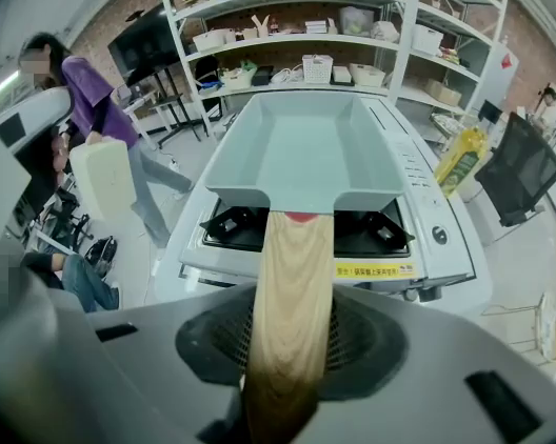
Depth to the spot at pixel (219,138), please.
6.0 feet.

Depth to the spot at pixel (197,188), please.
1.0 feet.

Depth to the spot at pixel (170,160), please.
5.9 feet.

Depth to the spot at pixel (146,145), please.
7.2 feet.

